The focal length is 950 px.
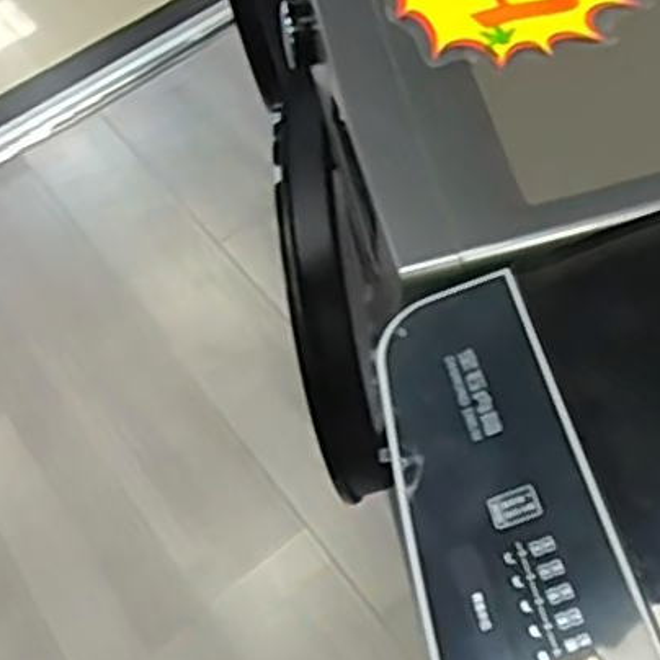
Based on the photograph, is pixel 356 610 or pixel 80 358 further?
pixel 80 358

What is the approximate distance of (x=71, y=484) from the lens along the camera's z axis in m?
1.66

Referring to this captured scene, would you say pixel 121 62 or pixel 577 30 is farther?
pixel 121 62

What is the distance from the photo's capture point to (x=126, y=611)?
1556 millimetres

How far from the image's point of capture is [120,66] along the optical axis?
2.29 m

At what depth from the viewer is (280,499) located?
1.55 meters

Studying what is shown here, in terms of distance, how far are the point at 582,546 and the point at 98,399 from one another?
4.811ft

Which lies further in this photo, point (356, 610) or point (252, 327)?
point (252, 327)

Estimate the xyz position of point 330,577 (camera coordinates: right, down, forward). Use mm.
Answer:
(3, 379, 1489)

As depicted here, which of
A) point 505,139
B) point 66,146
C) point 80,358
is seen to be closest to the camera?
point 505,139

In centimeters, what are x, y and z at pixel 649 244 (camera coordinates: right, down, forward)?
(15.4, -4.1, 44.6)

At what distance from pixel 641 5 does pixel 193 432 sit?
118.6 cm

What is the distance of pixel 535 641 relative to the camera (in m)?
0.36

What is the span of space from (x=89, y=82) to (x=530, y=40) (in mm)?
1864

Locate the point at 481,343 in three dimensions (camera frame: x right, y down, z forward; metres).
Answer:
(0.070, 0.006, 0.438)

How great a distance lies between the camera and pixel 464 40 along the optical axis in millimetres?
614

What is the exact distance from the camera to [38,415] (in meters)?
1.76

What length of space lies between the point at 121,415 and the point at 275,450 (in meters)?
0.31

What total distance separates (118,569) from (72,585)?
0.249ft

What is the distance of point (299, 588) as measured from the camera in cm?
150.0

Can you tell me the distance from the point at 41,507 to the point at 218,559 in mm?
321

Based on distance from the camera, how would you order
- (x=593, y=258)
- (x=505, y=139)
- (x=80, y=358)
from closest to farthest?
(x=593, y=258) → (x=505, y=139) → (x=80, y=358)

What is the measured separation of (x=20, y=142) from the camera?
2.24 m
